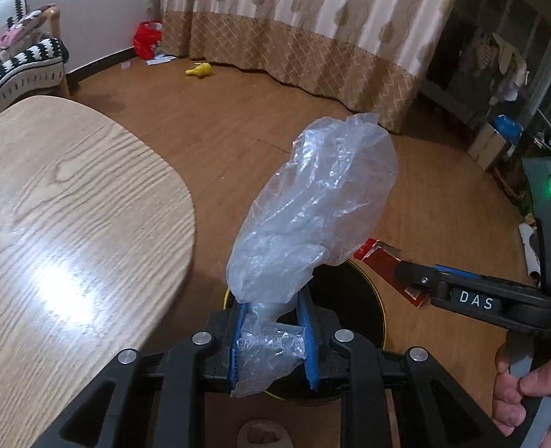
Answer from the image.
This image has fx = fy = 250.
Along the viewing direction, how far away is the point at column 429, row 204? 97.3 cm
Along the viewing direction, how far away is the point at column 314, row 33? 110.9 cm
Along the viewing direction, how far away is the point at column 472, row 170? 146.1 cm
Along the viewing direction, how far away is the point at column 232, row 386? 6.1 cm
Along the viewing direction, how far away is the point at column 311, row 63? 125.6 cm
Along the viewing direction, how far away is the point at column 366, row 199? 10.5 cm
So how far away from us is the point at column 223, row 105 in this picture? 109.6 cm
